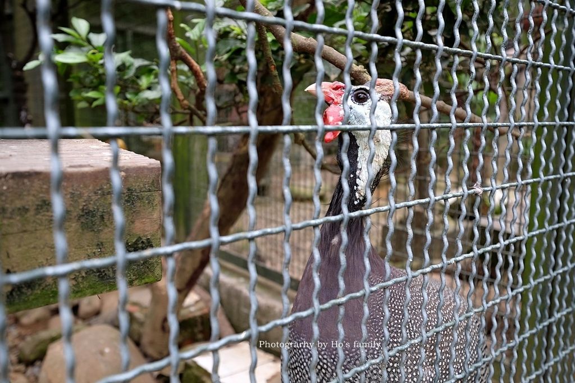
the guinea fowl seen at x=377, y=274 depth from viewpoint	70.9 cm
